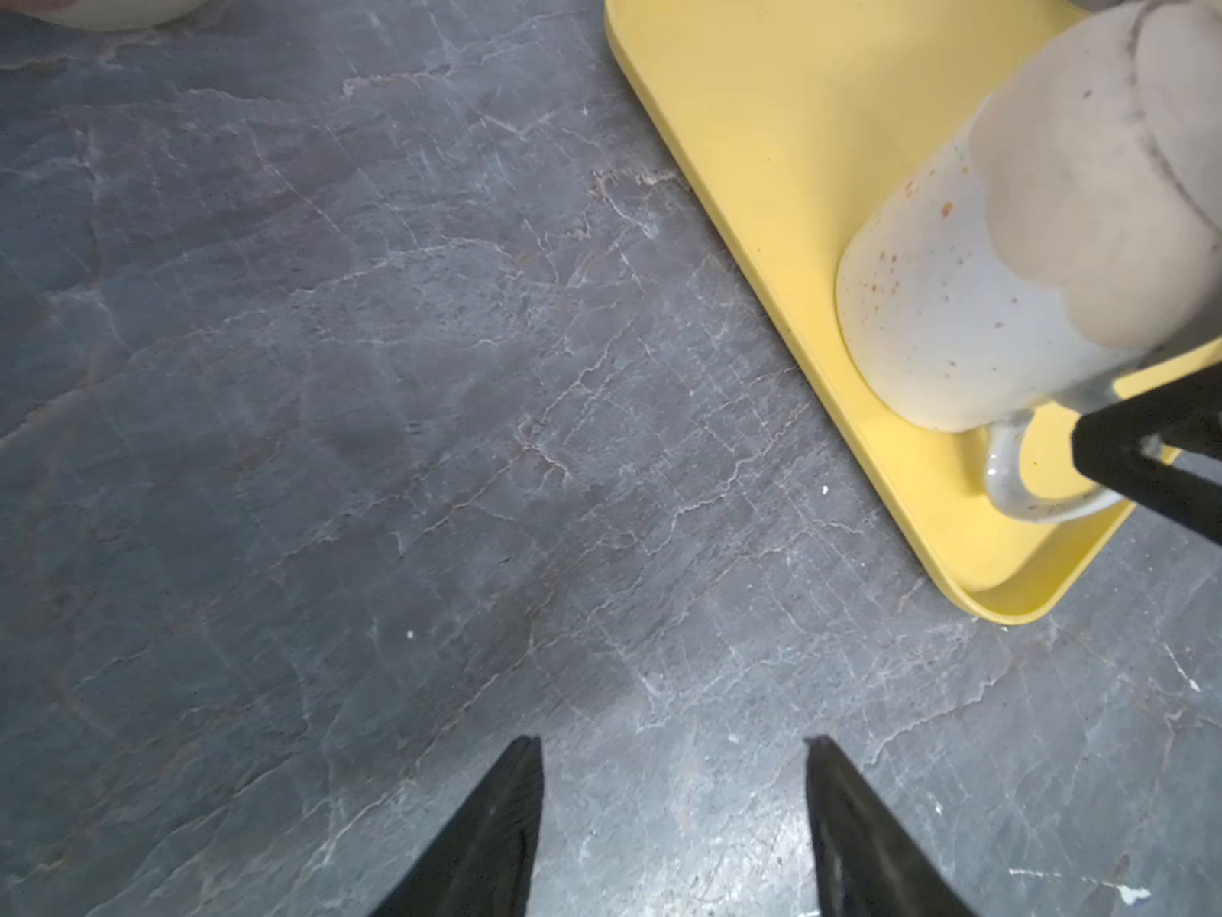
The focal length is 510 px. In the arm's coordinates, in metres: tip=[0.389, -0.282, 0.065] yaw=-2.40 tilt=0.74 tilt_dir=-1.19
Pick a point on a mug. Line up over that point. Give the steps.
Mug: at (1110, 221)
Going straight down, the gripper lands at: (607, 699)
Gap right in the image ~ 0.097 m
Gap up in the image ~ 0.106 m
Image right, in the arm's axes = (cos(yaw), sin(yaw)) = (cos(-2.40), sin(-2.40)) = (-0.737, -0.675)
Image up, in the arm's axes = (-sin(yaw), cos(yaw)) = (0.675, -0.737)
Move = gap right * image right + gap up * image up = 0.097 * (-0.737, -0.675) + 0.106 * (0.675, -0.737) = (0.000, -0.144) m
New position = tip + move = (0.389, -0.282) + (0.000, -0.144) = (0.389, -0.426) m
Length of the move = sqrt(0.000**2 + (-0.144)**2) = 0.144 m
Lined up already (within 0.02 m)? 0.144 >= 0.02, so no
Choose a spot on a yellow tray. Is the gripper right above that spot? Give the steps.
Yellow tray: at (799, 100)
Going straight down, the gripper lands at: (607, 699)
Gap right in the image ~ 0.073 m
Gap up in the image ~ 0.210 m
Image right, in the arm's axes = (cos(yaw), sin(yaw)) = (cos(-2.40), sin(-2.40)) = (-0.737, -0.675)
Image up, in the arm's axes = (-sin(yaw), cos(yaw)) = (0.675, -0.737)
Move = gap right * image right + gap up * image up = 0.073 * (-0.737, -0.675) + 0.210 * (0.675, -0.737) = (0.088, -0.204) m
New position = tip + move = (0.389, -0.282) + (0.088, -0.204) = (0.477, -0.486) m
Length of the move = sqrt(0.088**2 + (-0.204)**2) = 0.222 m
Lined up (within 0.02 m)? 0.222 >= 0.02, so no
